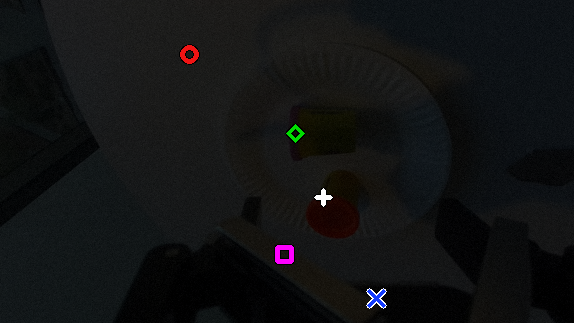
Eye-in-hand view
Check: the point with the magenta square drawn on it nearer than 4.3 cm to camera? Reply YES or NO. NO
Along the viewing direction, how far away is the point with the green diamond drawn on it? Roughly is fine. Roughly 27 cm
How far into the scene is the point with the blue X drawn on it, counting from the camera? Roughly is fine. Roughly 8 cm
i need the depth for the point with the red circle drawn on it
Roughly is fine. Roughly 31 cm
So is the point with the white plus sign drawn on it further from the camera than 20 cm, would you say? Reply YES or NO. YES
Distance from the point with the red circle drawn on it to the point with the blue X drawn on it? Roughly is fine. Roughly 29 cm
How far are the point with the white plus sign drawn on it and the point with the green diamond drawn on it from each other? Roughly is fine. Roughly 7 cm
